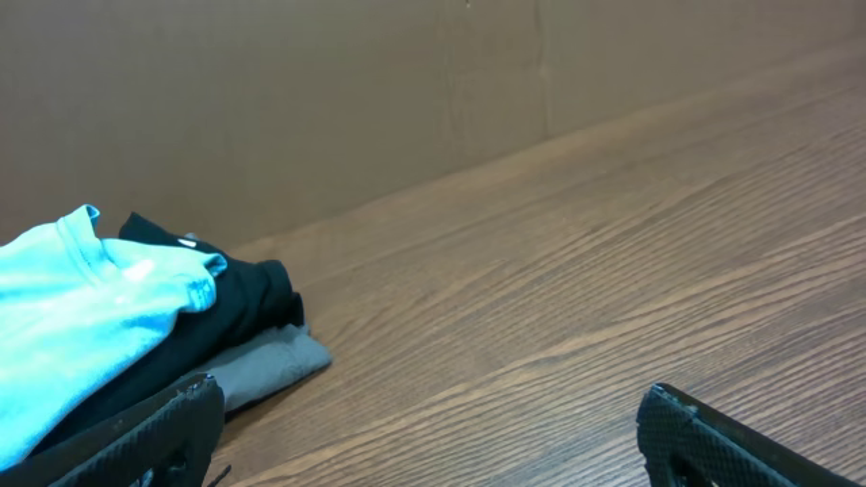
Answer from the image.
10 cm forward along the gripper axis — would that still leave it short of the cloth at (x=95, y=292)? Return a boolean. true
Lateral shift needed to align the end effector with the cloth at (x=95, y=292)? 24.0 cm left
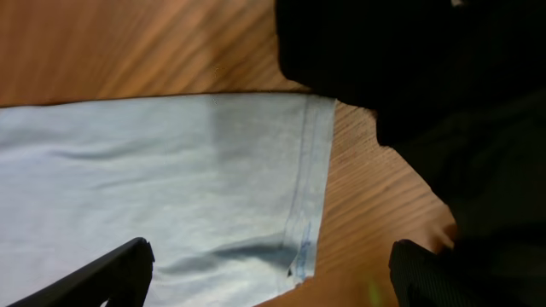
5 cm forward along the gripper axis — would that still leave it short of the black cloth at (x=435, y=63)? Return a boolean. true
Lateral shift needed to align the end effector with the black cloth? 7.9 cm right
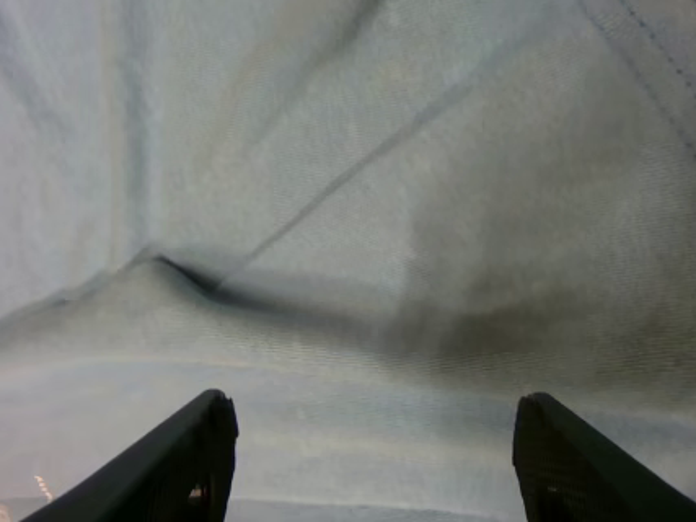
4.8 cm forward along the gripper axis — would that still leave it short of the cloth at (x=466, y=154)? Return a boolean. true
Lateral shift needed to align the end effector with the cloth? 2.4 cm right
